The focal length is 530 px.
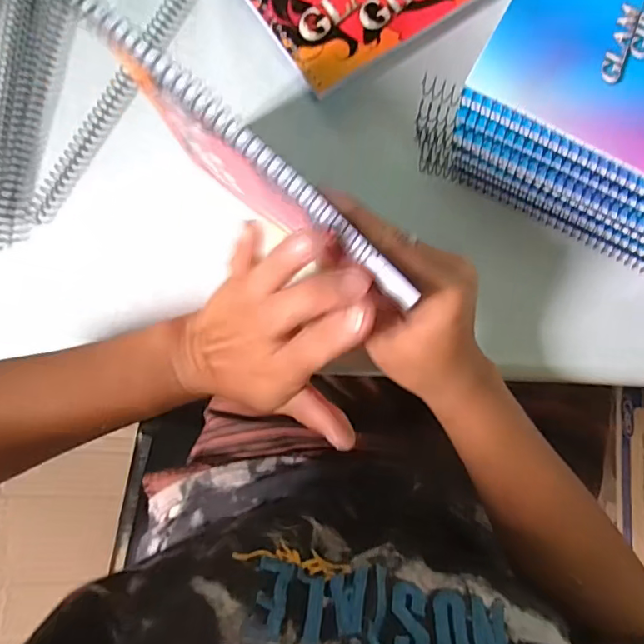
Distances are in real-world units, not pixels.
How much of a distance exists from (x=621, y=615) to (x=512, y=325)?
186mm

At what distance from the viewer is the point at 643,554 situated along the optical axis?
802 mm

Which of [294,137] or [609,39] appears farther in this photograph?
[294,137]

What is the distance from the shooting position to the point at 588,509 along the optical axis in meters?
0.300

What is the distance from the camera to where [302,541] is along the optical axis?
0.284 metres

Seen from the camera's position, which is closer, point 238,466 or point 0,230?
point 0,230

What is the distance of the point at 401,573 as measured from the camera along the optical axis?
27.6 centimetres

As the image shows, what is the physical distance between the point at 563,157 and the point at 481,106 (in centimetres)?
5.8

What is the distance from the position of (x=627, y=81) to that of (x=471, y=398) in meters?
0.207

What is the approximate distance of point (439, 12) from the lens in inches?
14.63

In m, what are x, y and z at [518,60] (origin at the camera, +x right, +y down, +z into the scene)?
(0.117, -0.153, 0.294)

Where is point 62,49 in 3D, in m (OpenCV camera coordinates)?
(-0.187, -0.201, 0.420)

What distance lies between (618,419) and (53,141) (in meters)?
0.960

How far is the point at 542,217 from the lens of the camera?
0.358 meters

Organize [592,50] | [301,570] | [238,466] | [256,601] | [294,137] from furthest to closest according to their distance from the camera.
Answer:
[238,466] > [294,137] > [592,50] > [301,570] > [256,601]

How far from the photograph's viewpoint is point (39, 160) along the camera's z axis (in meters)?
0.414

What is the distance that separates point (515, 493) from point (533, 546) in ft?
0.107

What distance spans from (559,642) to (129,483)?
0.470 meters

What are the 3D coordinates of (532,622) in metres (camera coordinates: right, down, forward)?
(0.109, 0.154, 0.256)

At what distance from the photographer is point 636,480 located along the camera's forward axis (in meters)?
0.847

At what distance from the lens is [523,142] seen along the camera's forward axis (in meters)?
0.305

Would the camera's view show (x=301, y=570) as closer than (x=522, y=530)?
Yes

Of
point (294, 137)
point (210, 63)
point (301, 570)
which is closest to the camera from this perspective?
point (301, 570)
